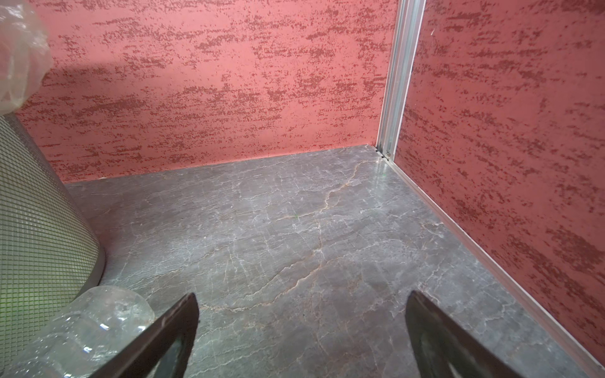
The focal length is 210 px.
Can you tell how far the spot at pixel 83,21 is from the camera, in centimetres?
approximately 32.0 cm
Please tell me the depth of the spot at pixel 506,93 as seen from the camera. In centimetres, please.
approximately 25.2 cm
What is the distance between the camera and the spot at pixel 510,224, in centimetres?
approximately 26.6 cm
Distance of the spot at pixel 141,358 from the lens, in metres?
approximately 0.064 m
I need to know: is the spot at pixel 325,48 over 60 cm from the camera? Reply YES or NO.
NO
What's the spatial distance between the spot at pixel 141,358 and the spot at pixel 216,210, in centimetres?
approximately 28.1 cm
